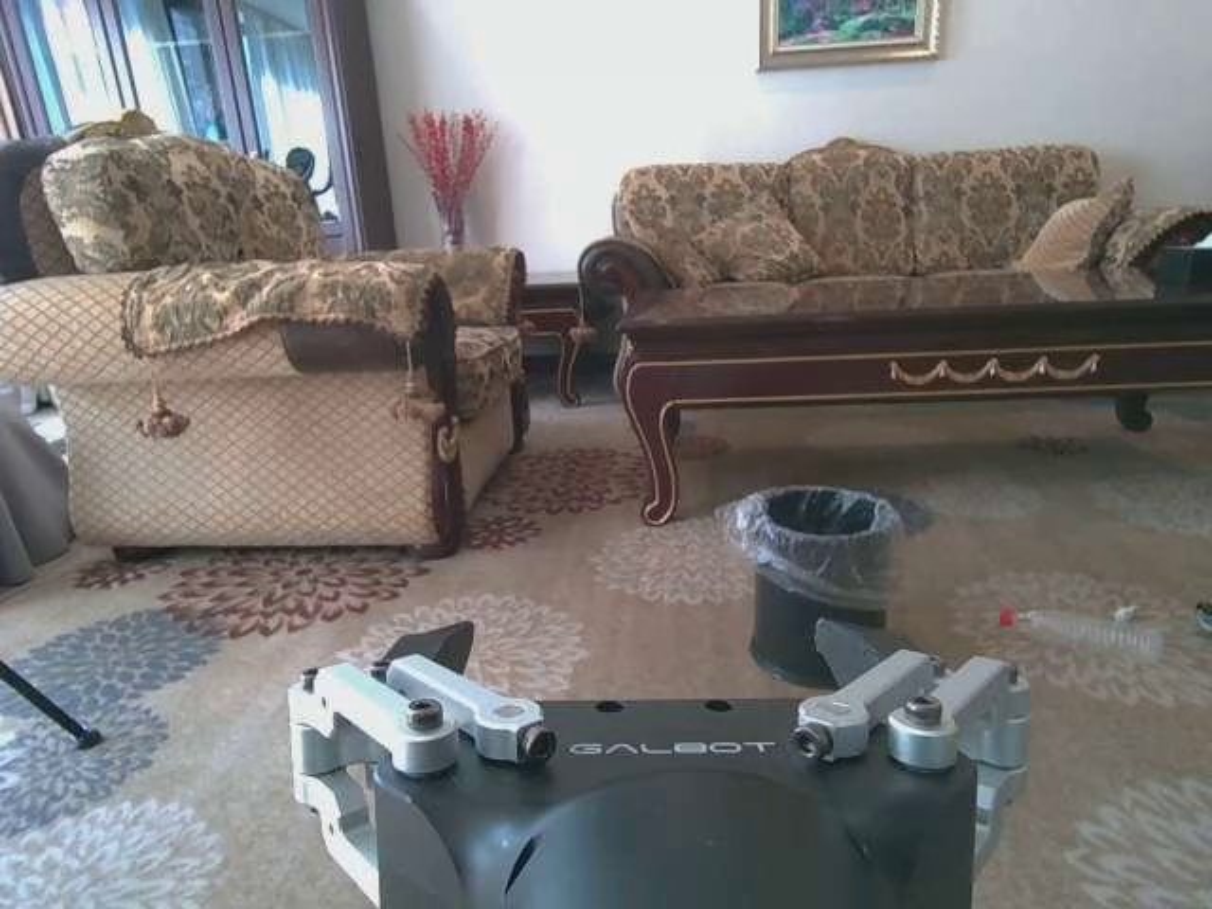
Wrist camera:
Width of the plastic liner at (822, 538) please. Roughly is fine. Around 0.27 metres across.
